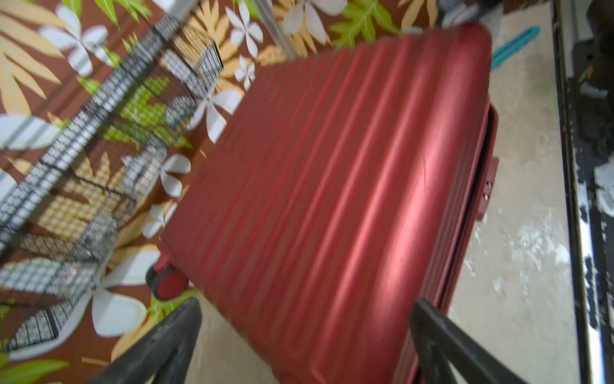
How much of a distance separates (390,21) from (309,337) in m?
0.796

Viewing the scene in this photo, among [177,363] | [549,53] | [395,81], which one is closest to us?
[177,363]

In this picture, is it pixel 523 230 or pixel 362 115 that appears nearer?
pixel 362 115

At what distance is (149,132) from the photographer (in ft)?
1.691

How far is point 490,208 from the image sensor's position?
0.354m

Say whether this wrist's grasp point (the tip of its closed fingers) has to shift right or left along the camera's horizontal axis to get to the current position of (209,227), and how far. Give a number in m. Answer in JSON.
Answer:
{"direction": "left", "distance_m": 0.133}

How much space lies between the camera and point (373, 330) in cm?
16.7

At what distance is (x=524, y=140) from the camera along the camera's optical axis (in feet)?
1.221

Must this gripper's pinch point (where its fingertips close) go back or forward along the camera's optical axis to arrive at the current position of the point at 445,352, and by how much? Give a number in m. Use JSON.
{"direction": "back", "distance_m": 0.022}

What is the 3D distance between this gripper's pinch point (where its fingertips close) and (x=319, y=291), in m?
0.104

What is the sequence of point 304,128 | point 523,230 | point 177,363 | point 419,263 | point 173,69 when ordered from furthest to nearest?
point 173,69
point 523,230
point 304,128
point 419,263
point 177,363

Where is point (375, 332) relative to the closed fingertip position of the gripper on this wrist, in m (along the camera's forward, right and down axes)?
(0.072, 0.055, 0.054)

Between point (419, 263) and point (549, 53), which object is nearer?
point (419, 263)

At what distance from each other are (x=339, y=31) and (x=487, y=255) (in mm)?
737

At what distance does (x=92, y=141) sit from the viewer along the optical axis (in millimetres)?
437

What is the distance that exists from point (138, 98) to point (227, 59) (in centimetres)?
29.1

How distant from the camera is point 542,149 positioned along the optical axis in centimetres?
35.4

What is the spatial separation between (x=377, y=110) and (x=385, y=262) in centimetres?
15.0

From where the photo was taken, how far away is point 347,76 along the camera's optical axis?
284 mm

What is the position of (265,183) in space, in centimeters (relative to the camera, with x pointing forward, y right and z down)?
(27.6, -5.1, -0.7)

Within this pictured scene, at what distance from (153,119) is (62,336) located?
463 mm

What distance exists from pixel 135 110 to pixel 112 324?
0.462m

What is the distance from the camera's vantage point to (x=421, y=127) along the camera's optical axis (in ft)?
0.668

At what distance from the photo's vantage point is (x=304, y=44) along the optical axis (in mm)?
818

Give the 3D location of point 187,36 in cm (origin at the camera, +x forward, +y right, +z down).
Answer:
(56.4, -30.9, -37.6)

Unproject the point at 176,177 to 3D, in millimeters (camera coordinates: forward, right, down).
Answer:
(580, -348, -32)

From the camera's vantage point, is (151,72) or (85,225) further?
(151,72)
